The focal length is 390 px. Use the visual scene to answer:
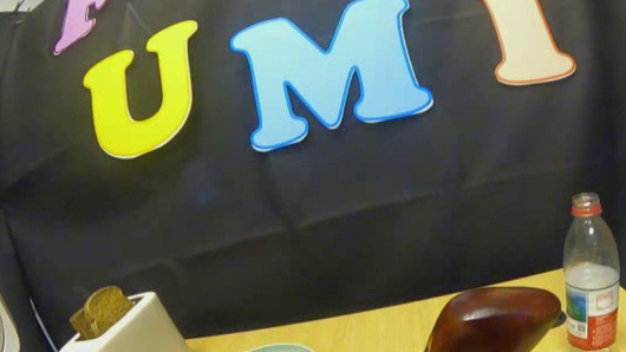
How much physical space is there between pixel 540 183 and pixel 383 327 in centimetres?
40.8

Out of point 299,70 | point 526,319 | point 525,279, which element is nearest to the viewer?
point 526,319

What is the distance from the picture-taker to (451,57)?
63.1 cm

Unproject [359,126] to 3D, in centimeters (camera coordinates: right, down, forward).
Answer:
(8.0, -10.0, 67.7)

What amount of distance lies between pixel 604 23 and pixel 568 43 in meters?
0.110

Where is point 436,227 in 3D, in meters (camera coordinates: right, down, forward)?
(0.222, 0.104, 0.650)

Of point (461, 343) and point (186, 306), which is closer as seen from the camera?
point (461, 343)

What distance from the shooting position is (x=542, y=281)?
0.505 meters

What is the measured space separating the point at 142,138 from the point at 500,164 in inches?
29.00

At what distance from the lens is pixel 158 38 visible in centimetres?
76.8

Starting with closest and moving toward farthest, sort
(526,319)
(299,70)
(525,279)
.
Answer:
(526,319), (525,279), (299,70)

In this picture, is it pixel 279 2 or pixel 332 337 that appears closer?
pixel 332 337

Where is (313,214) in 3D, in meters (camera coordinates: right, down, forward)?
(0.001, 0.080, 0.705)

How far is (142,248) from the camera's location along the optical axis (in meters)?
0.806

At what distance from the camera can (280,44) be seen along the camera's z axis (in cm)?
70.7

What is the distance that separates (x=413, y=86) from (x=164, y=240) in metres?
0.618

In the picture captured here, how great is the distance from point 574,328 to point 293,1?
2.582ft

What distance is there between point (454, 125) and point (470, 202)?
16.2 centimetres

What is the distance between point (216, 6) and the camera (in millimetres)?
741

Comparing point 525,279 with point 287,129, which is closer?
point 525,279

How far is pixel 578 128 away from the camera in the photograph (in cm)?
57.5

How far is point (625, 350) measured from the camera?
0.878 ft

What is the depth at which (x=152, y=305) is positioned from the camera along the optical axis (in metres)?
0.548
